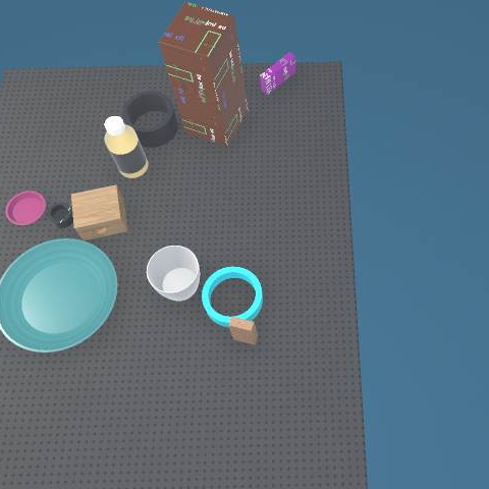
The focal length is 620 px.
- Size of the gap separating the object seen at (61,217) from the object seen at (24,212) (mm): 11 mm
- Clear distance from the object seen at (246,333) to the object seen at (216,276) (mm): 7 mm
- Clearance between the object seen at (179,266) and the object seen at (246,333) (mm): 85 mm
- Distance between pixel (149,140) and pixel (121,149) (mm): 95 mm
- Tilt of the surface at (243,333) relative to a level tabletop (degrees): 89°
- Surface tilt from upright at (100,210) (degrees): 90°
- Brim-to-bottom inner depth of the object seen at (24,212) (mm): 9 mm
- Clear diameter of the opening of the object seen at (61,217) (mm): 31 mm
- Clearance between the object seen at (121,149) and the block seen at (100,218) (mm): 43 mm
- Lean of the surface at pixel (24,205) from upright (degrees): 89°
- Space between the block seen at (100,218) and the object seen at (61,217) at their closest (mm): 10 mm
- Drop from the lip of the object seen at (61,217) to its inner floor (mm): 14 mm
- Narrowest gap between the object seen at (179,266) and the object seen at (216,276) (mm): 9 mm
